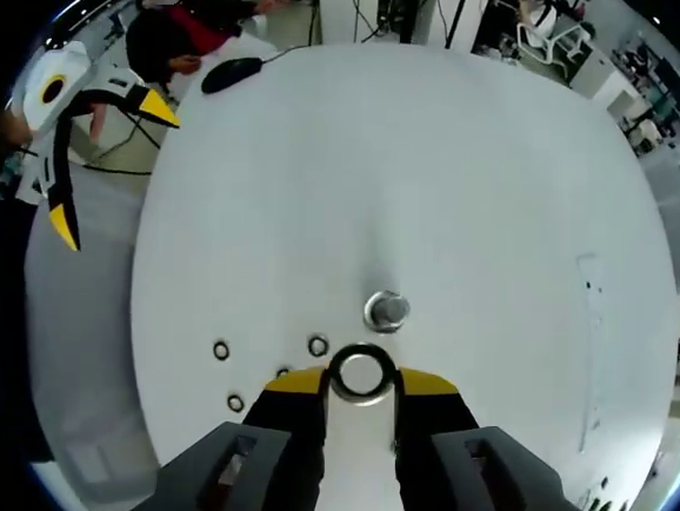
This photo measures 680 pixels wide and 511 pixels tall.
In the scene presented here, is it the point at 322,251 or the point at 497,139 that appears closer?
the point at 322,251

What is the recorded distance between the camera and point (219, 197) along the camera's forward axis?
255mm

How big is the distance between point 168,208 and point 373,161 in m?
0.255

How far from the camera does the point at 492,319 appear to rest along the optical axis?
0.204 metres

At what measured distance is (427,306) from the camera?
8.36 inches

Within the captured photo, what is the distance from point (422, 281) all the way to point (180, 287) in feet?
0.812

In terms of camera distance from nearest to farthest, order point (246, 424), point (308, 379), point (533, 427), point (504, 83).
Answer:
point (246, 424), point (308, 379), point (533, 427), point (504, 83)

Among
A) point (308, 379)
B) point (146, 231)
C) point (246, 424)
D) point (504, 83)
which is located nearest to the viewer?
point (246, 424)

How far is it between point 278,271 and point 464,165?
23.6cm

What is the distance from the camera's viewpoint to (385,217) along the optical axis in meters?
0.238

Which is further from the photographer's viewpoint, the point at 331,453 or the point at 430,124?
the point at 430,124

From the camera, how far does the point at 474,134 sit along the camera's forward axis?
26.8 cm

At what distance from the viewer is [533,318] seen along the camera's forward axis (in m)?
0.201

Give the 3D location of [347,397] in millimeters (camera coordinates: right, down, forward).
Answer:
(3, 73, 114)

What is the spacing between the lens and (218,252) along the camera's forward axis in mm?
236

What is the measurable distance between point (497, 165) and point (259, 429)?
1.104 ft

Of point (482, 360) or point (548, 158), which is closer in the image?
point (482, 360)

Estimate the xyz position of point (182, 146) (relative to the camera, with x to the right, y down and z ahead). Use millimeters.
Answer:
(-230, -158, 286)

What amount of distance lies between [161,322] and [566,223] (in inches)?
20.14

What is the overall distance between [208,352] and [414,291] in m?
0.207

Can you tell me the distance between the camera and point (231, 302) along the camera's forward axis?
8.72 inches

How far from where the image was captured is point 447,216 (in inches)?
9.29

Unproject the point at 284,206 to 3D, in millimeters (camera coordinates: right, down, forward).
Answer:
(-57, -50, 246)
